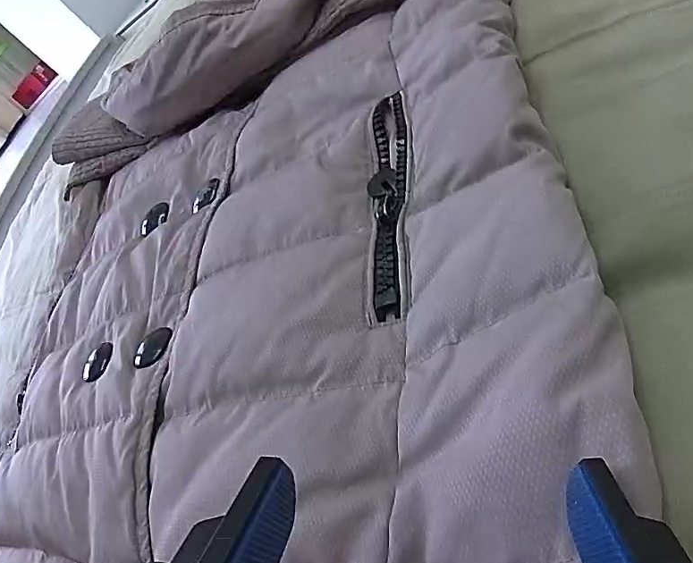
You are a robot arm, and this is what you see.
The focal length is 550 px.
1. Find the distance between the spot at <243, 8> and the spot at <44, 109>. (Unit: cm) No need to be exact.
183
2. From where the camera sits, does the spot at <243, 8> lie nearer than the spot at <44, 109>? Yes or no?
yes
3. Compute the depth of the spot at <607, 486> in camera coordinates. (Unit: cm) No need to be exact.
9
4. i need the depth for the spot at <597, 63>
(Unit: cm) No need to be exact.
24
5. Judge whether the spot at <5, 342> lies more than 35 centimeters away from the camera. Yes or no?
yes
